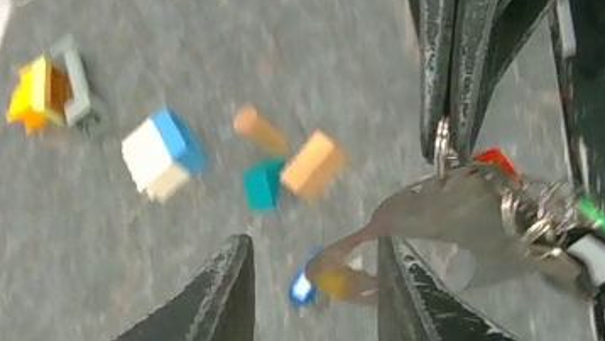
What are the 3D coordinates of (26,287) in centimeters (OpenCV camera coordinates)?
(-27.4, 11.7, 73.5)

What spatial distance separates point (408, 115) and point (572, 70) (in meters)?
0.132

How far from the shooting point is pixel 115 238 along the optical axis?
701 mm

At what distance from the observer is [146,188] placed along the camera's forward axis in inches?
26.61

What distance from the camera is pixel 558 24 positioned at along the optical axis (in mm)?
564

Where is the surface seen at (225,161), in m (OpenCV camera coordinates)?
(-0.070, -0.009, 0.674)

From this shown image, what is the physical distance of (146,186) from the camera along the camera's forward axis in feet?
2.211

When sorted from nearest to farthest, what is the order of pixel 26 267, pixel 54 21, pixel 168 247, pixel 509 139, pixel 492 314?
pixel 492 314 → pixel 509 139 → pixel 168 247 → pixel 26 267 → pixel 54 21

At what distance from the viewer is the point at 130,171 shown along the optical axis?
2.255 feet

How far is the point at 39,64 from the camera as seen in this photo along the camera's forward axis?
0.846m

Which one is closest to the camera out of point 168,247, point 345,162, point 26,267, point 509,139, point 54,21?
point 509,139

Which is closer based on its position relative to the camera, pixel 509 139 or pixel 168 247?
pixel 509 139

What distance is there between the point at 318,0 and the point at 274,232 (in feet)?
0.793

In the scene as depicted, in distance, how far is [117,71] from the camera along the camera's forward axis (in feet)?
2.697

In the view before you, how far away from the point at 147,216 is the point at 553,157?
37.3 cm

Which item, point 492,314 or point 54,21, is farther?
point 54,21

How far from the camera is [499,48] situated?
213 millimetres

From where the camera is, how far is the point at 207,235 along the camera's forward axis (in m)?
0.645

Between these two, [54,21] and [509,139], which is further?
[54,21]

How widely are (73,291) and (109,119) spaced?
193 mm

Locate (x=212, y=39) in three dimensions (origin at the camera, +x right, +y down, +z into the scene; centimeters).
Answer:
(-9.4, -13.7, 76.4)

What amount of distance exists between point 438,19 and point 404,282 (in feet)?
0.310

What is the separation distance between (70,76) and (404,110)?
0.413m
